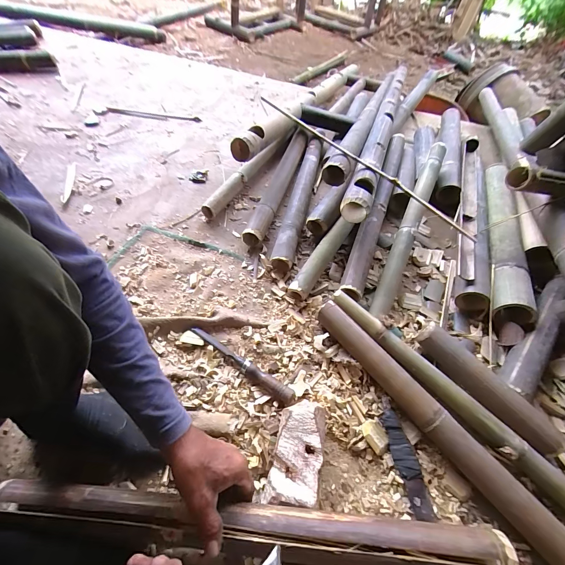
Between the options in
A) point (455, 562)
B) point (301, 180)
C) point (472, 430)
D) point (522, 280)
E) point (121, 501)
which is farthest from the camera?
point (301, 180)

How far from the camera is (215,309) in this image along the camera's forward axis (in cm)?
61.4

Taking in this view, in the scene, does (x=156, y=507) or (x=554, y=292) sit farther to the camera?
(x=554, y=292)

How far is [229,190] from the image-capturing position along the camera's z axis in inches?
31.70

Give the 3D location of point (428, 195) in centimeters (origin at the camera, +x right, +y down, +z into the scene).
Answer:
(41.1, -24.4, 79.8)

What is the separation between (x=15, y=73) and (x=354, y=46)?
2.060 metres

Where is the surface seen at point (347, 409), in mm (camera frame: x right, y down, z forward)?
(118, 231, 516)

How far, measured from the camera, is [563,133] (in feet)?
2.670

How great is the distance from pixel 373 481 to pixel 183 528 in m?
0.296

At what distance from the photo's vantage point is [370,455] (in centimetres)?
48.3

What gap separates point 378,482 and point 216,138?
1.074 meters

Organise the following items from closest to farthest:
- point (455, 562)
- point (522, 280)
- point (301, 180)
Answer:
point (455, 562) → point (522, 280) → point (301, 180)

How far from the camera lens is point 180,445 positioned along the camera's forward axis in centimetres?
33.7

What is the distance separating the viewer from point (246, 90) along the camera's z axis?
127.0cm

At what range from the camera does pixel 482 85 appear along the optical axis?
1.453 m

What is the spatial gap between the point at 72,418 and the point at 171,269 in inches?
13.52

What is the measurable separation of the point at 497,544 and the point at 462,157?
101.0cm

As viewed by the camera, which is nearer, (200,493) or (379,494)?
(200,493)

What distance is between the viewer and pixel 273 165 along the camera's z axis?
3.154 feet

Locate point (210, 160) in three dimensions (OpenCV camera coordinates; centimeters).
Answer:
(-23.8, -40.5, 94.3)

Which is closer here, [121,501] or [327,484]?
[121,501]

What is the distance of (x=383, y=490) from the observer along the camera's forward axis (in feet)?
1.509

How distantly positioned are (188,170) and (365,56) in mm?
1981
